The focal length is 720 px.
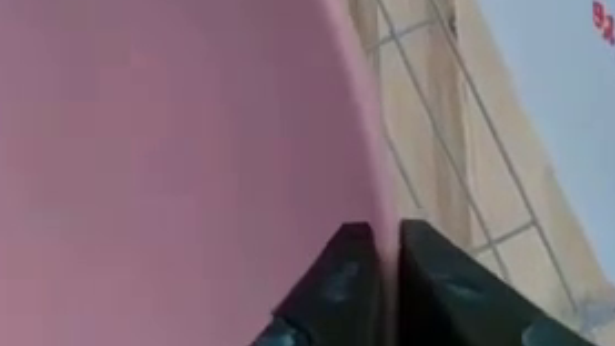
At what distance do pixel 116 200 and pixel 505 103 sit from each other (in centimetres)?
28.6

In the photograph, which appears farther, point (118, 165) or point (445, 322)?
point (118, 165)

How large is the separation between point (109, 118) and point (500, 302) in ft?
0.324

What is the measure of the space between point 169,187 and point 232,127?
20mm

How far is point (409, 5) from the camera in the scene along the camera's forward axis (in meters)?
0.389

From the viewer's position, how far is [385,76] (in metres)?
0.383

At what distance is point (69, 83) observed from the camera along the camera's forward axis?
0.507ft

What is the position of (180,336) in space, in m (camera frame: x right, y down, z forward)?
(-0.025, 0.032, 0.146)

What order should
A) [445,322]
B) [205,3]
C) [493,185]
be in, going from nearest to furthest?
[445,322] < [205,3] < [493,185]

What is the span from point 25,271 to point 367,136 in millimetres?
95

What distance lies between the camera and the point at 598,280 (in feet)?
1.285

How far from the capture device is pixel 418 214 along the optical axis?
0.381 m

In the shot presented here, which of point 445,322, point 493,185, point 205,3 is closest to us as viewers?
point 445,322

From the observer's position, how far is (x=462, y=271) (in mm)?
87

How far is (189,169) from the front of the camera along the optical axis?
141 millimetres

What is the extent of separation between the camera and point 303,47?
0.120 m

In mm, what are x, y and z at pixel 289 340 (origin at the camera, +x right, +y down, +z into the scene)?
(-2, 16, 70)

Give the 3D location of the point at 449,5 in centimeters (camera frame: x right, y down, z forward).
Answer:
(7.8, -9.2, 39.3)

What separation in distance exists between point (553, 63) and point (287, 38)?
0.220 m

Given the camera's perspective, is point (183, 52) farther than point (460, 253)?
Yes

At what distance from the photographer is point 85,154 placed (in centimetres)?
15.5

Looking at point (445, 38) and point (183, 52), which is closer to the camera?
point (183, 52)

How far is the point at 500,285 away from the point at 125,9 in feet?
0.315
